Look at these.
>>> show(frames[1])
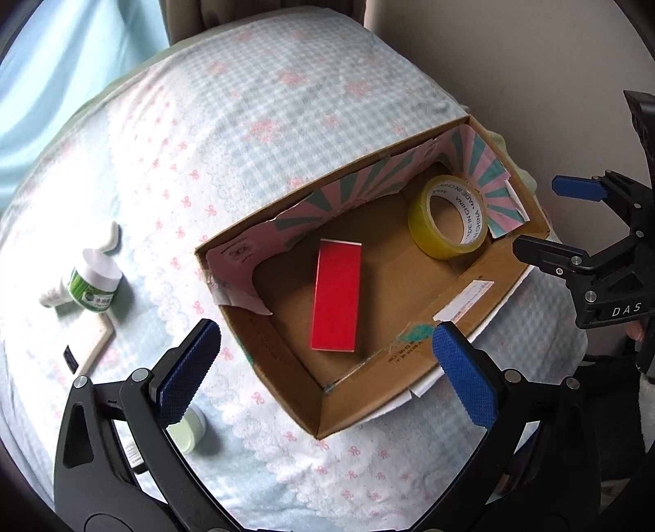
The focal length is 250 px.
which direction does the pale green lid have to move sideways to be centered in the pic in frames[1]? Right.
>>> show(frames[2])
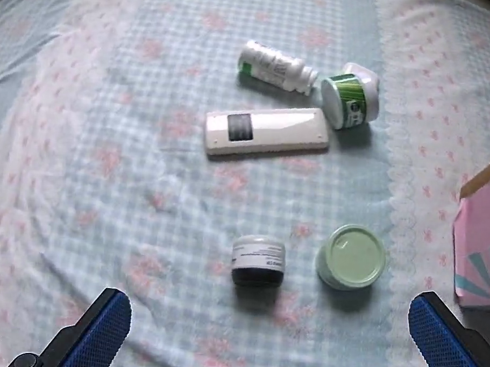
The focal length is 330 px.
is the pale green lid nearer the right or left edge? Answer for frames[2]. Right.
